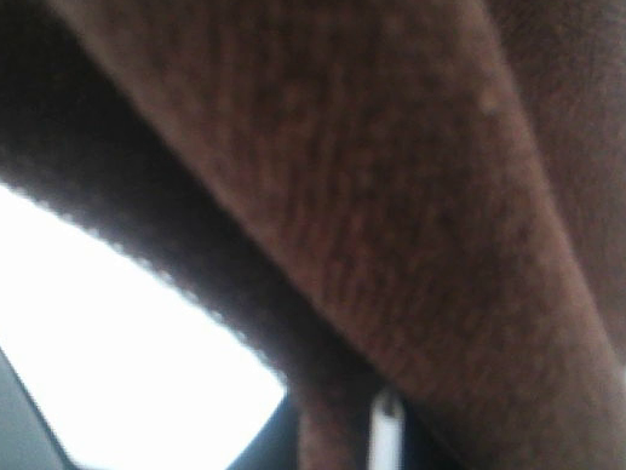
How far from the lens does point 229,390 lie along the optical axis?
0.40 meters

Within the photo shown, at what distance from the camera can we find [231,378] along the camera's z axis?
402 mm

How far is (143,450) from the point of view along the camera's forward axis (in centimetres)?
40.5

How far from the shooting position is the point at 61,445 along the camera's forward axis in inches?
16.92

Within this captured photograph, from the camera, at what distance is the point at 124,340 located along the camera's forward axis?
448mm

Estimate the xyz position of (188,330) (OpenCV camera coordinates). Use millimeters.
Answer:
(-88, 67, 432)

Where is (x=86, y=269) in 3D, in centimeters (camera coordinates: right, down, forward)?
(-17.9, 2.7, 49.1)

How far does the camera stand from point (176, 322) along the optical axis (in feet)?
1.44

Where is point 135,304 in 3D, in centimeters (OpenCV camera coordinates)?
(-13.2, 5.2, 45.8)

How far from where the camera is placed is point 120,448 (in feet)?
1.35

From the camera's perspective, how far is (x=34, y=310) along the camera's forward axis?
49.1 centimetres

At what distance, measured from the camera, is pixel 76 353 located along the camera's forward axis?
459 mm
